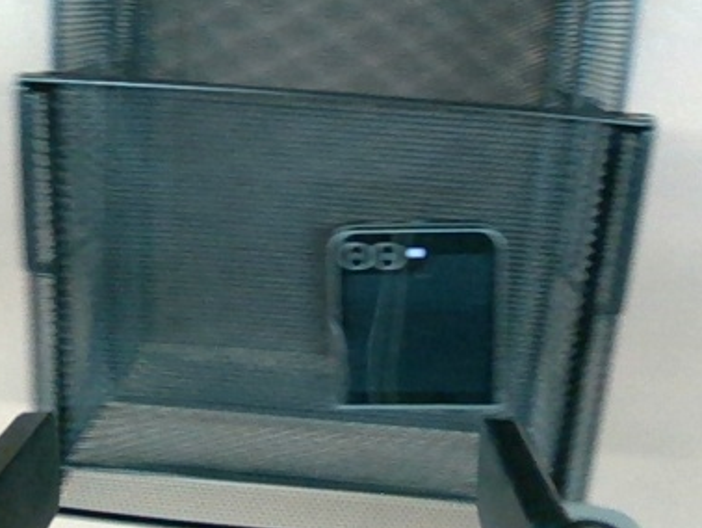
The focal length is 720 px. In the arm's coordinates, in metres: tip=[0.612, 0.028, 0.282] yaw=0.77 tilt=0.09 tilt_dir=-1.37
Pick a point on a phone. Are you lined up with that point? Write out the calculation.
Phone: at (415, 316)
Going straight down, the gripper lands at: (321, 186)
Offset right in the image ~ 0.044 m
Offset up in the image ~ -0.029 m
Image right, in the arm's axes = (cos(yaw), sin(yaw)) = (cos(0.77), sin(0.77)) = (0.718, 0.696)
Image up, in the arm's axes = (-sin(yaw), cos(yaw)) = (-0.696, 0.718)
Move = offset right * image right + offset up * image up = 0.044 * (0.718, 0.696) + (-0.029) * (-0.696, 0.718) = (0.052, 0.010) m
New position = tip + move = (0.612, 0.028) + (0.052, 0.010) = (0.664, 0.038) m
Distance to move = sqrt(0.052**2 + 0.010**2) = 0.053 m
Lined up (within 0.02 m)? 0.053 >= 0.02, so no
